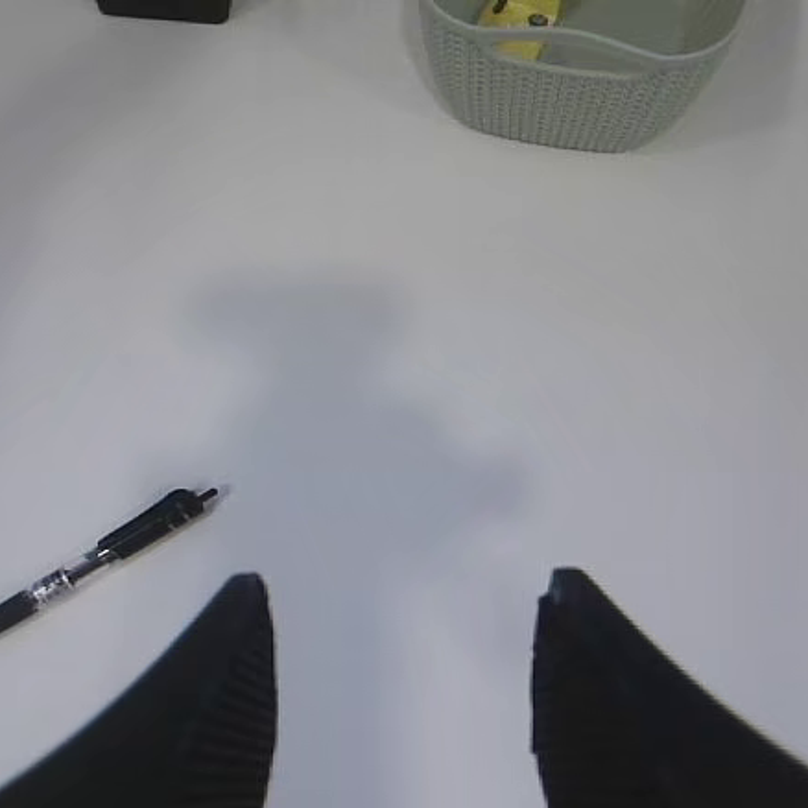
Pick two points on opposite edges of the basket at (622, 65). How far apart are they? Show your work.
Real size: about 13.2 cm
Edge pixels: (434, 76), (709, 76)
Size in pixels = 709 - 434 = 275 px
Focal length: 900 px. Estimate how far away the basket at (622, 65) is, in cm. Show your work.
Distance from the camera = focal length * real size / size in pixels = 900 * 13.2 / 275 = 43.2 cm
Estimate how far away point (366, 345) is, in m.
0.451
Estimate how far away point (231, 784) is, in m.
0.093
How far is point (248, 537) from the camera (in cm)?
42.1
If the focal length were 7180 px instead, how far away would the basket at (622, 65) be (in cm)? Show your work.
Distance from the camera = focal length * real size / size in pixels = 7180 * 13.2 / 275 = 344.6 cm
